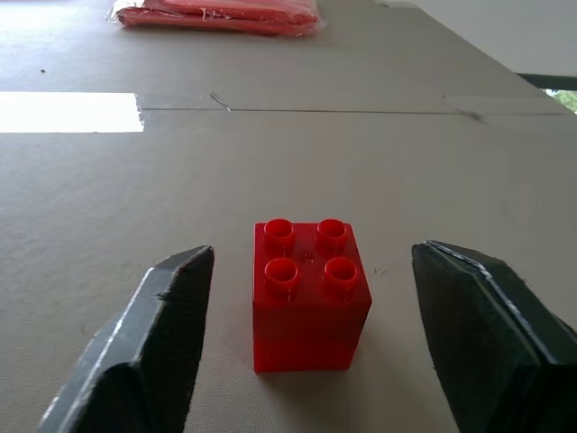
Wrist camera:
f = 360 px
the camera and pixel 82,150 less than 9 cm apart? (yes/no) No.
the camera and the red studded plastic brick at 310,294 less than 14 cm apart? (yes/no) Yes.
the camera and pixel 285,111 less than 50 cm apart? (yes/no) Yes.
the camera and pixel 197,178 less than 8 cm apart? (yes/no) No.
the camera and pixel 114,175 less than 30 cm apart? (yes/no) Yes.
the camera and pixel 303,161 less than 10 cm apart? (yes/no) No.
